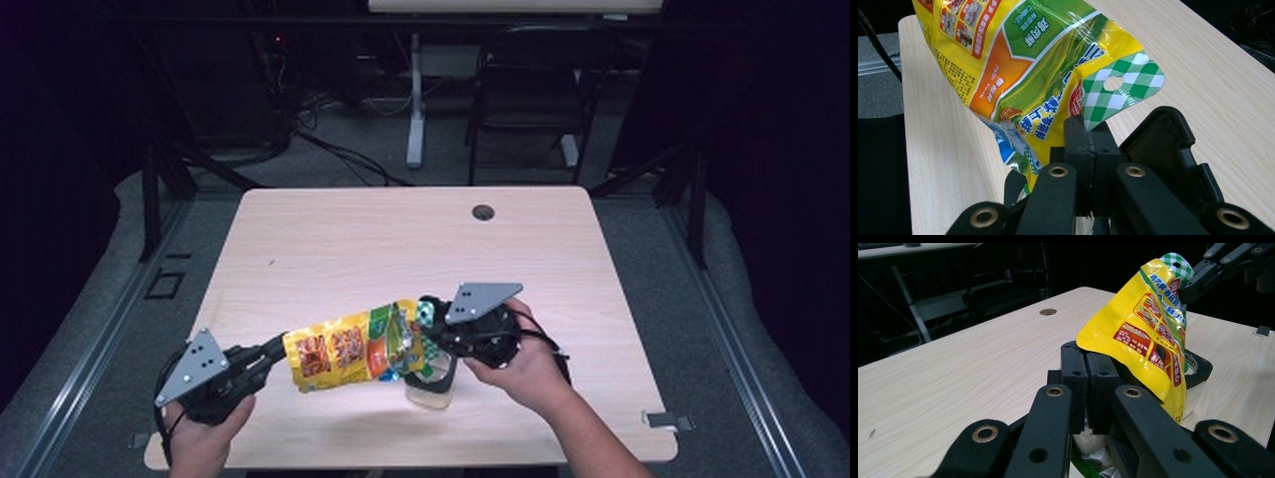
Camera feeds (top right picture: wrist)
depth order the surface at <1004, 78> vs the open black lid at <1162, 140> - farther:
the surface at <1004, 78>
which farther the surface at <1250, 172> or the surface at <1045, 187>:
the surface at <1250, 172>
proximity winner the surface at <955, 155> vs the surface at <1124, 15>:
the surface at <955, 155>
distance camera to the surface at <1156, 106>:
34.8cm
